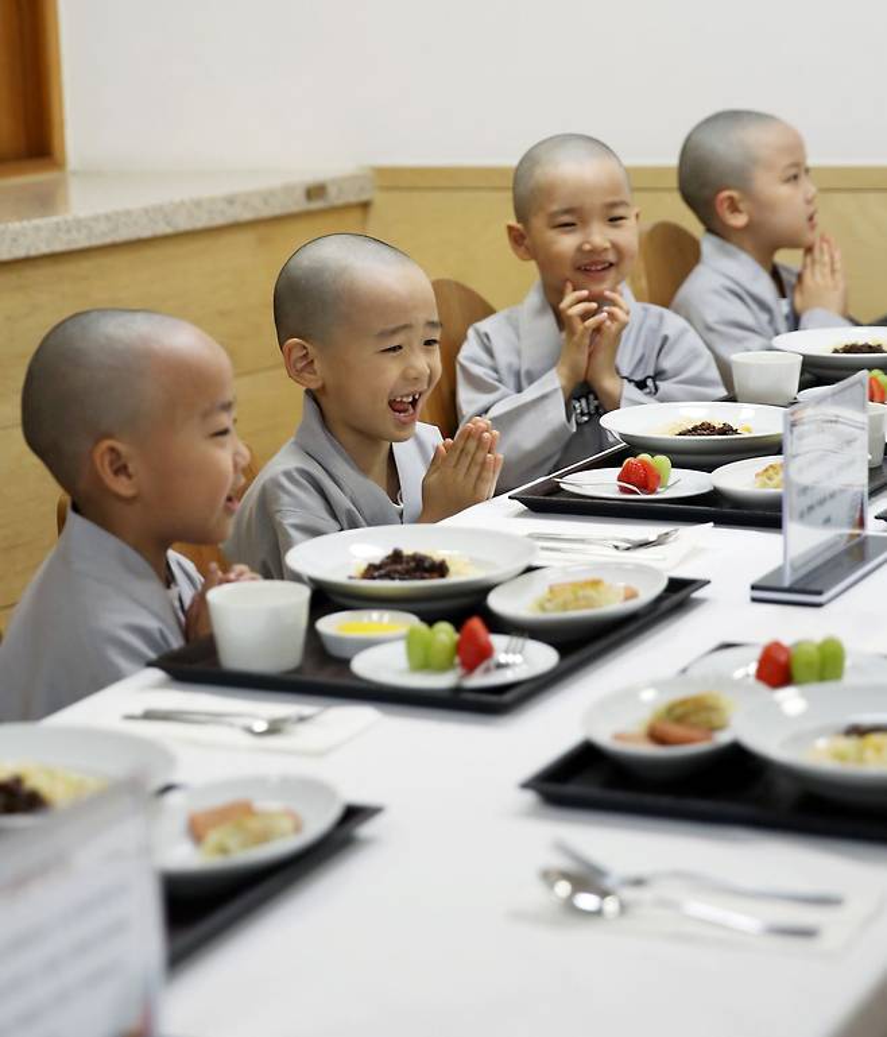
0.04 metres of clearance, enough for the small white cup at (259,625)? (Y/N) N.
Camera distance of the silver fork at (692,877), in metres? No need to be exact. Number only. 1.82
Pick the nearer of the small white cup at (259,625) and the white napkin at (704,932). white napkin
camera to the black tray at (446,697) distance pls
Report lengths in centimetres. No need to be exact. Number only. 215
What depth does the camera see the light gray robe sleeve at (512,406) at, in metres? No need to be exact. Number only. 3.68
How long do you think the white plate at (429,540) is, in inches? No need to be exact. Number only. 9
